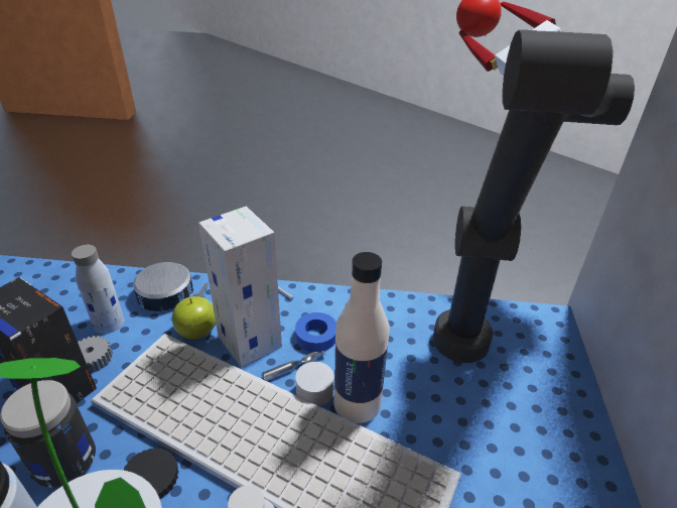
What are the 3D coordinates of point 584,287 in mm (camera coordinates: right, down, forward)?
(363, 50, 765)

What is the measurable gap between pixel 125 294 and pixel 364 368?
43.8cm

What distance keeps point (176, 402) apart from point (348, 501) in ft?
0.794

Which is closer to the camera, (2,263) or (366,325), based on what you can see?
(366,325)

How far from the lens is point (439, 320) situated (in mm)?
735

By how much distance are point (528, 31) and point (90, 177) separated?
2.674 meters

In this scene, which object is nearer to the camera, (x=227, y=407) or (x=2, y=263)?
(x=227, y=407)

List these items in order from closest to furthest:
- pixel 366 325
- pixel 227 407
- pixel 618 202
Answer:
pixel 366 325
pixel 227 407
pixel 618 202

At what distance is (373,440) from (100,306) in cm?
41.2

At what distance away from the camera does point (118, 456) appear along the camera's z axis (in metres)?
0.599

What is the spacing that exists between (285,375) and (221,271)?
17.4 centimetres

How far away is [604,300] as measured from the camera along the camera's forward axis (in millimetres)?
695

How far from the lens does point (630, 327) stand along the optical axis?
2.036 feet

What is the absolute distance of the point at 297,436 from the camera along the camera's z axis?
604 millimetres

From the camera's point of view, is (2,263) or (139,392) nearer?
(139,392)

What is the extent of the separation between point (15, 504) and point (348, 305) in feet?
1.149

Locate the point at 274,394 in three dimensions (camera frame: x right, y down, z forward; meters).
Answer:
(-0.080, 0.176, 0.650)

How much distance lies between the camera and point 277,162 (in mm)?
2831

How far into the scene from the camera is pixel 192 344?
736 millimetres

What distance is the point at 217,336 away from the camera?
0.749 metres

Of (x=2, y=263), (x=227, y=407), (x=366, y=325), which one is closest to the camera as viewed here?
(x=366, y=325)

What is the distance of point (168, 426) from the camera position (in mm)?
611

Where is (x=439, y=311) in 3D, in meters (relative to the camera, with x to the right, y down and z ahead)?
(0.156, 0.089, 0.798)
